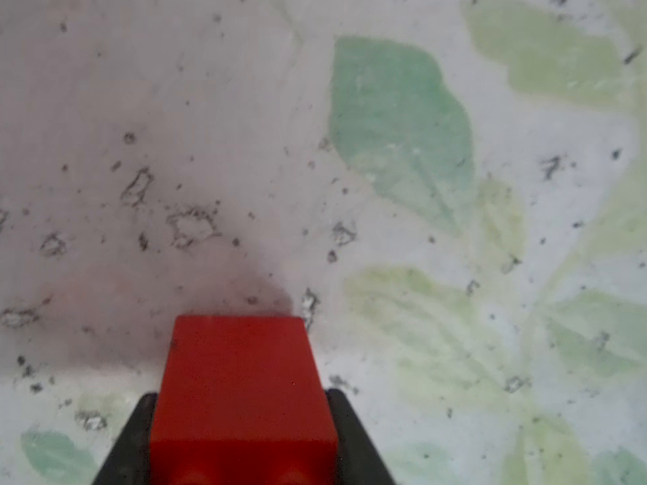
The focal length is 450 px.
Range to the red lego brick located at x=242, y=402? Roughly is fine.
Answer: 3 inches
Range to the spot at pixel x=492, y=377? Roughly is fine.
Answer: 6 inches
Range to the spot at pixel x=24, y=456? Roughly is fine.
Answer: 5 inches
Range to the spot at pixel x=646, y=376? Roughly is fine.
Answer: 6 inches
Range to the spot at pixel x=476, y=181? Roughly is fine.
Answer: 5 inches
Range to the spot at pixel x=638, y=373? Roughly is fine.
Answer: 6 inches
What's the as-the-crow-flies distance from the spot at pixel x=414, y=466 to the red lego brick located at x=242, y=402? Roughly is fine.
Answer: 3 inches
